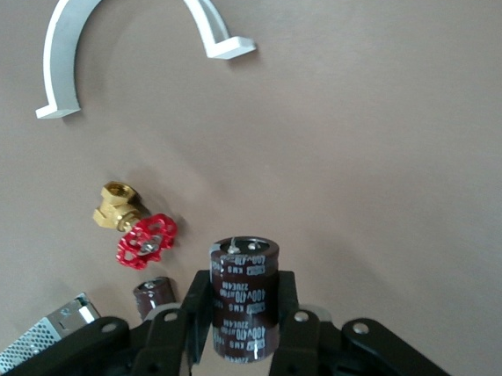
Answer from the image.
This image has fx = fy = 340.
Q: Would the test x < width / 2 evaluate to true for the red valve at pixel (141, 246)?
A: yes
Q: The red valve at pixel (141, 246) would linger in the frame longest under a pan in which direction, right or left?
A: left
